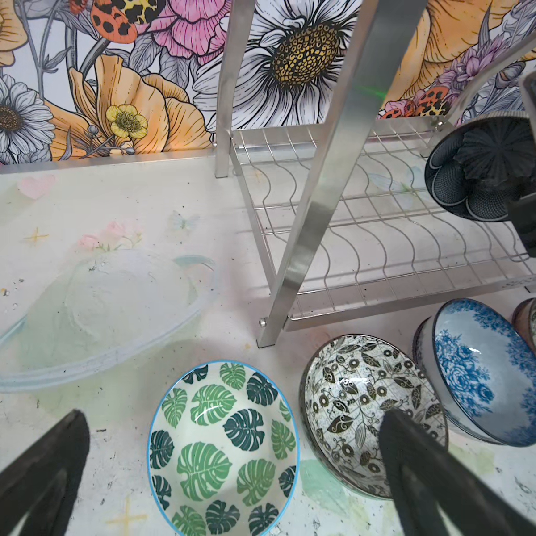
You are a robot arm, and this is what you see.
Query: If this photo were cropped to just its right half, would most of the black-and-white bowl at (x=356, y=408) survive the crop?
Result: yes
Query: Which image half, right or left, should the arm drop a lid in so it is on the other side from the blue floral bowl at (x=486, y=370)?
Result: left
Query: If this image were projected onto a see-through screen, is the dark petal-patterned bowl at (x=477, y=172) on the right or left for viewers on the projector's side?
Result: right
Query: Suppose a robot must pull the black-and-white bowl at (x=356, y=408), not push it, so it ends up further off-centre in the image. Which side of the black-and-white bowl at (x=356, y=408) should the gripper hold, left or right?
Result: right
